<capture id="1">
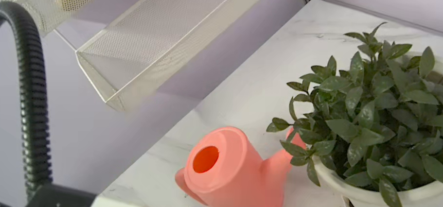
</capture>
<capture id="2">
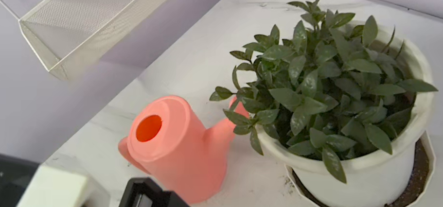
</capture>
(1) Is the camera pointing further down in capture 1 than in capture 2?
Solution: no
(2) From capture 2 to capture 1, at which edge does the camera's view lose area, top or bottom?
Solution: bottom
